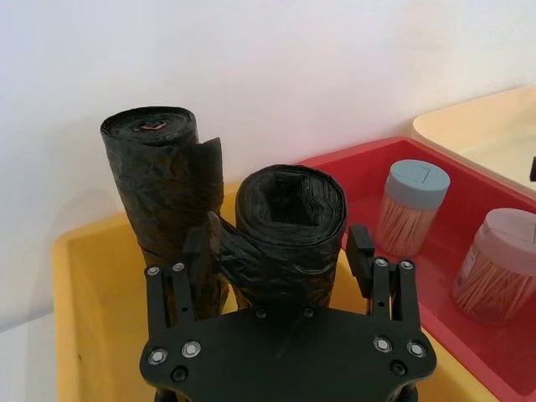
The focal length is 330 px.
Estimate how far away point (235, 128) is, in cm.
28.3
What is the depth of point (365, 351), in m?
0.101
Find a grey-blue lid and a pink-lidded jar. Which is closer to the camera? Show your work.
Grey-blue lid: at (417, 184), depth ≈ 26.9 cm
Pink-lidded jar: at (496, 280), depth ≈ 23.1 cm
Comparison: 23.1 < 26.9
Answer: pink-lidded jar
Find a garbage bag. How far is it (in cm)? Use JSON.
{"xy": [168, 176], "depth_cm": 15.6}
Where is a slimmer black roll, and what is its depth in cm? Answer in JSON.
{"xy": [278, 257], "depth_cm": 11.3}
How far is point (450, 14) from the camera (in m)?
0.347
